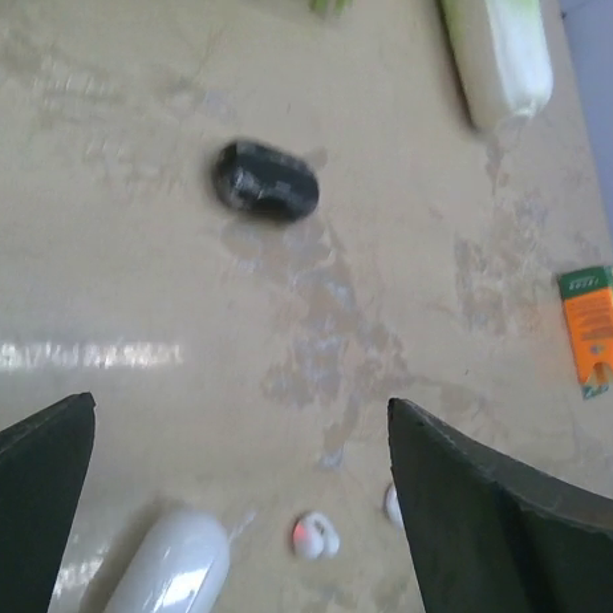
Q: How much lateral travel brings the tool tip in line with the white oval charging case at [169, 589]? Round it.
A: Around 3 centimetres left.
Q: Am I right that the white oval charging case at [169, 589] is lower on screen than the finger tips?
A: Yes.
